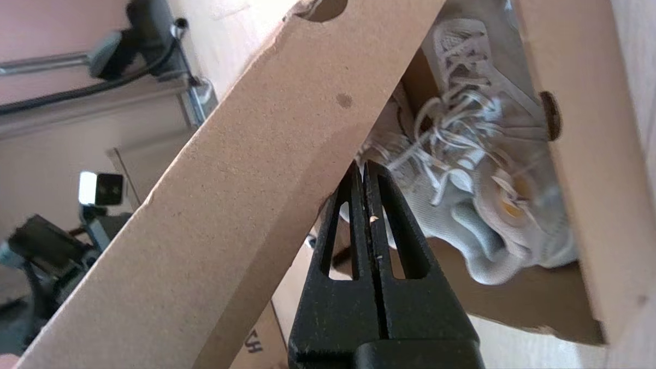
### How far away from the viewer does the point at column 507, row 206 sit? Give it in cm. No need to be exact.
26 cm, roughly.

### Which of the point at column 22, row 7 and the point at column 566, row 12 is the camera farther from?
That's the point at column 22, row 7.

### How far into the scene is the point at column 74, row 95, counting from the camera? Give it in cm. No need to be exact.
Looks like 98 cm.

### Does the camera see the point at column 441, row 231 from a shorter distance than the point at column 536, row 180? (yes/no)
no

